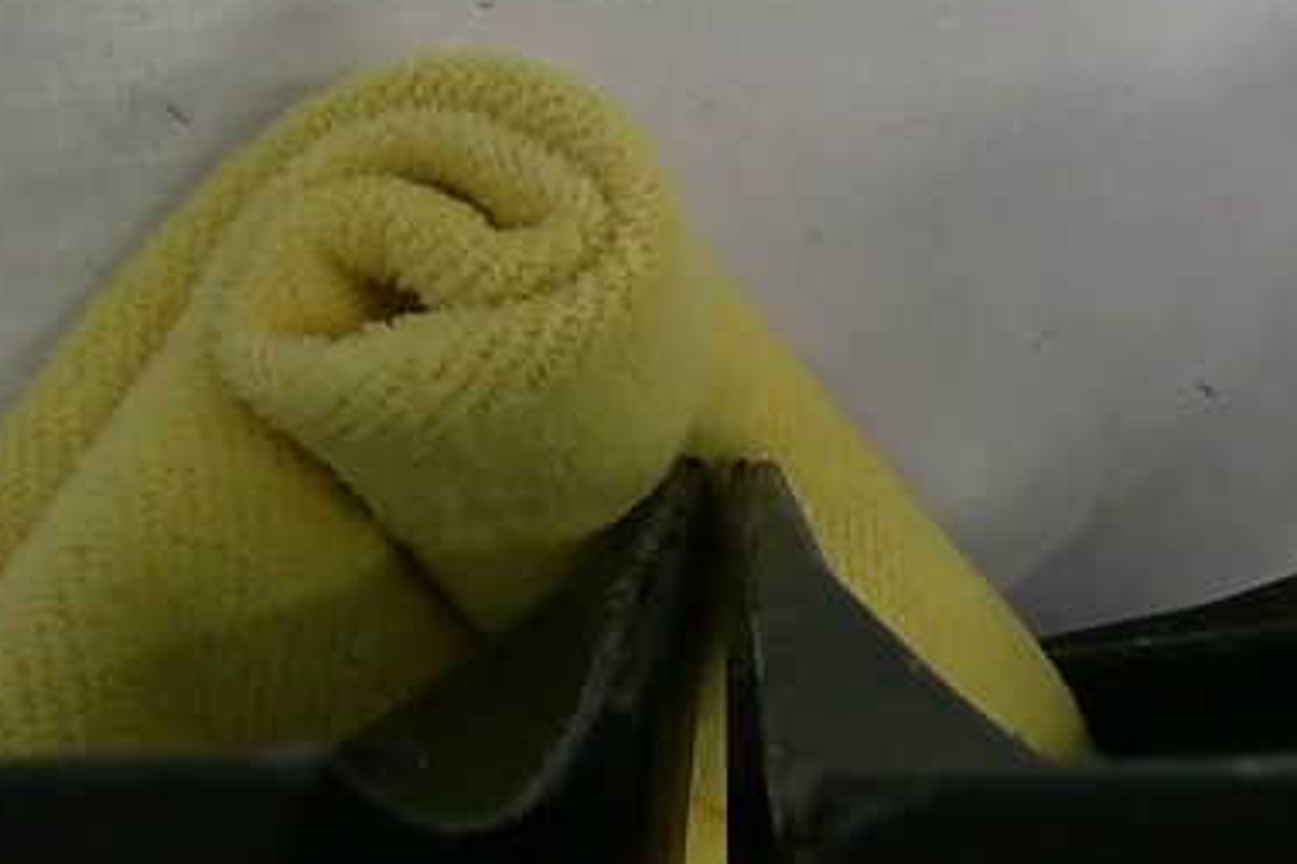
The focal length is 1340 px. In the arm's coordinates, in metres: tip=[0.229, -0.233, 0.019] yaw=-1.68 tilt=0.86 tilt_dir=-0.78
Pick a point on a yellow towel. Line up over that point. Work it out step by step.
Yellow towel: pixel (438, 326)
Spot straight below the gripper: (640, 438)
Offset right in the picture ~ -0.036 m
Offset up in the picture ~ 0.025 m
Picture right, in the arm's axes = (cos(yaw), sin(yaw)) = (cos(-1.68), sin(-1.68)) = (-0.109, -0.994)
Picture up, in the arm's axes = (-sin(yaw), cos(yaw)) = (0.994, -0.109)
Move = offset right * picture right + offset up * picture up = -0.036 * (-0.109, -0.994) + 0.025 * (0.994, -0.109) = (0.029, 0.033) m
Goal = tip + move = (0.229, -0.233) + (0.029, 0.033) = (0.258, -0.200) m
Length of the move = sqrt(0.029**2 + 0.033**2) = 0.044 m
Already lined up (within 0.02 m)? 0.044 >= 0.02, so no
